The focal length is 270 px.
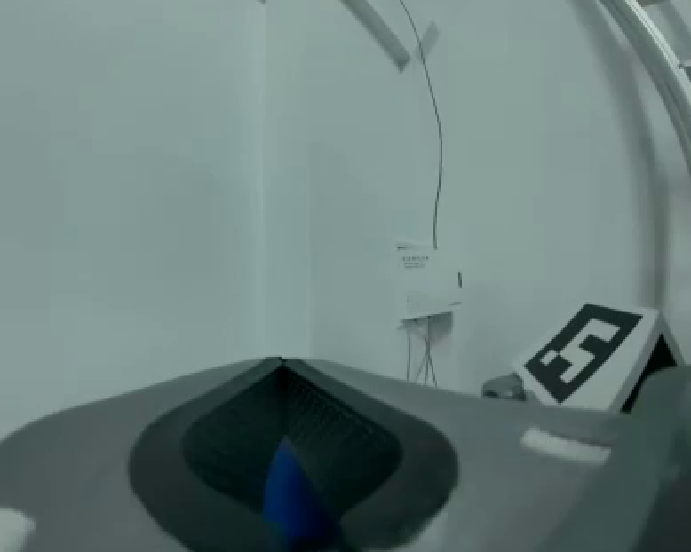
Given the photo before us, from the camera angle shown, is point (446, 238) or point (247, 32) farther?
point (446, 238)

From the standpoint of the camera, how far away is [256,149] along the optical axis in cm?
46.7

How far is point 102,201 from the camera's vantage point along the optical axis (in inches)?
9.80

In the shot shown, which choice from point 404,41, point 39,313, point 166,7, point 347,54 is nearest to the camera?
point 39,313

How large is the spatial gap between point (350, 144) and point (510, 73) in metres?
0.82

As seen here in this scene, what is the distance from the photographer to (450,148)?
94.2 centimetres

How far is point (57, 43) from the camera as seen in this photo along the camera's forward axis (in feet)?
0.46

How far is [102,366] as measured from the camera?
0.26 metres

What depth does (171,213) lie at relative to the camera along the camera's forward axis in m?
0.34

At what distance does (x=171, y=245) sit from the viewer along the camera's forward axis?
34.0 centimetres

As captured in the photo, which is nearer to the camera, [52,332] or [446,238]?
[52,332]

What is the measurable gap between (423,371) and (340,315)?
439 millimetres

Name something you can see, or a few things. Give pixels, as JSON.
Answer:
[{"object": "cloth", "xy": [290, 494]}]

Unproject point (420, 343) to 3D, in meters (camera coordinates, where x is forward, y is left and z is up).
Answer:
(0.784, -0.213, -0.193)

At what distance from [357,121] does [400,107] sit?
386 millimetres

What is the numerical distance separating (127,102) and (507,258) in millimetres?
1069

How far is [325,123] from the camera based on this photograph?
47.0 cm

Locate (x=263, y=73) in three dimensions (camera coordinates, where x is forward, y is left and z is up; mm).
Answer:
(464, 163, 446)
